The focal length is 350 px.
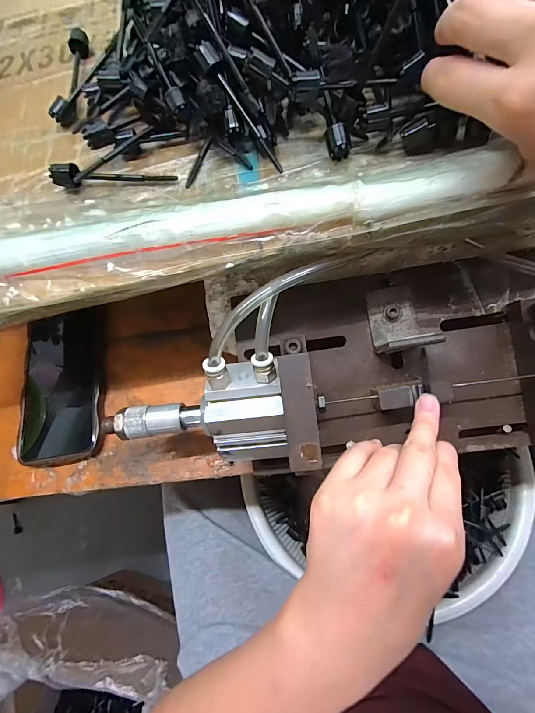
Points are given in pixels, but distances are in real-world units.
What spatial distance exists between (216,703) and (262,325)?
0.717ft

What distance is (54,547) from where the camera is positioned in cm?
98.2

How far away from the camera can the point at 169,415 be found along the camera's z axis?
9.84 inches

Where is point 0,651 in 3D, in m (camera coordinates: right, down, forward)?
(-0.383, 0.422, 0.498)

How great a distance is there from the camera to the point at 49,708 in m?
0.619

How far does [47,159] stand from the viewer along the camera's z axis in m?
0.261

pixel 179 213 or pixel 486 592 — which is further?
pixel 486 592

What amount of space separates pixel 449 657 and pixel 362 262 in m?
0.408

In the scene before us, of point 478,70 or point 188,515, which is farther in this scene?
point 188,515

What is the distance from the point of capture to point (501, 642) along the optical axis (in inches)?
13.93

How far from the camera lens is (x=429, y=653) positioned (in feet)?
1.176

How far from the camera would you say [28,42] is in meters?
0.323

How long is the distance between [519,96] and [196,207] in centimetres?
16.2

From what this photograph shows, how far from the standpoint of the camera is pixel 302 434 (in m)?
0.208

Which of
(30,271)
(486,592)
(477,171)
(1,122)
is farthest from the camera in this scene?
(486,592)

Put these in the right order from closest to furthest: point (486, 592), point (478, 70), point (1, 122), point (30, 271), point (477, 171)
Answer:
point (478, 70)
point (477, 171)
point (30, 271)
point (1, 122)
point (486, 592)

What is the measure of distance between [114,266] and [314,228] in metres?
0.125

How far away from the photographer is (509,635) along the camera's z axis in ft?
1.167

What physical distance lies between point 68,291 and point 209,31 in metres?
0.182

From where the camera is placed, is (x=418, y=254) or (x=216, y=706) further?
(x=418, y=254)

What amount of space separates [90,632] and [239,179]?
2.142 ft

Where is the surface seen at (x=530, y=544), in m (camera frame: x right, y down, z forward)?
(0.308, 0.220, 0.406)

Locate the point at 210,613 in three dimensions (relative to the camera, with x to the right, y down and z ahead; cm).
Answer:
(-6.2, 28.4, 38.3)
